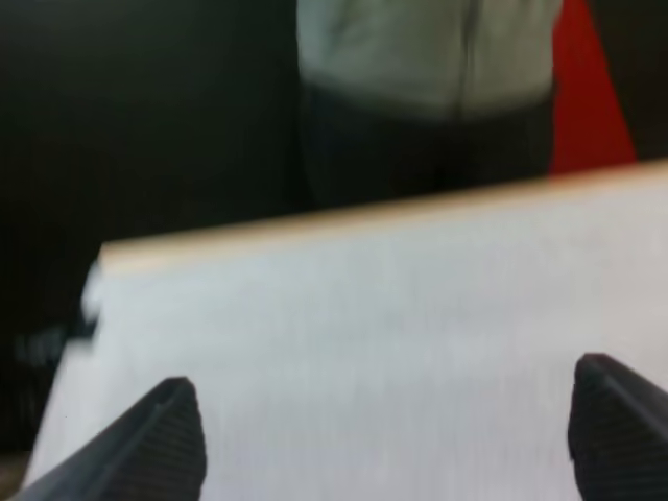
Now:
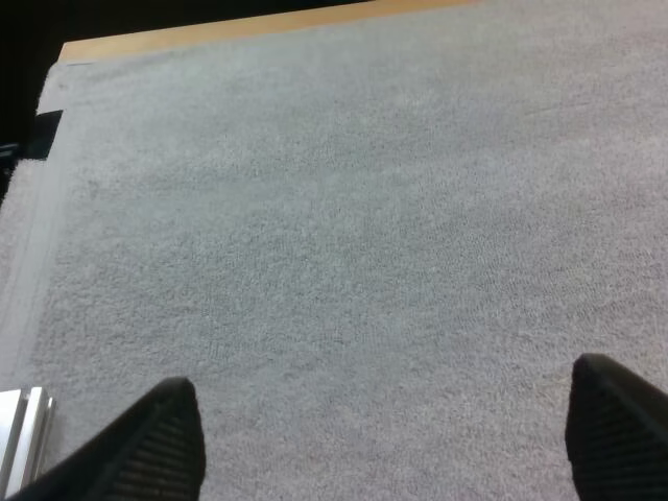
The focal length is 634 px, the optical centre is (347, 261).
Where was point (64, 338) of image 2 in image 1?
out of view
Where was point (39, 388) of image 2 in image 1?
out of view
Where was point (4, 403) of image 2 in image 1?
out of view
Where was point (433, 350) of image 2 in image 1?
out of view
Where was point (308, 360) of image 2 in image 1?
out of view
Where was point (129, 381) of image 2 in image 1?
out of view
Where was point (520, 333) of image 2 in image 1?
out of view
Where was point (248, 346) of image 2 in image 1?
out of view
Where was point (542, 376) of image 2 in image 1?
out of view
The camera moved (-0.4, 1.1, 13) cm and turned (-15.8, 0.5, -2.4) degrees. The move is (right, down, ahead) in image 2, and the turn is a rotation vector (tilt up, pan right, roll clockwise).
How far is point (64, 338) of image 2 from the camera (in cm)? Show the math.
In image 1: out of view, so can't triangulate
Estimated depth ≈ 39.6 cm
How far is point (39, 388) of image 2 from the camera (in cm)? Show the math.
In image 1: out of view, so can't triangulate
Estimated depth ≈ 36.8 cm
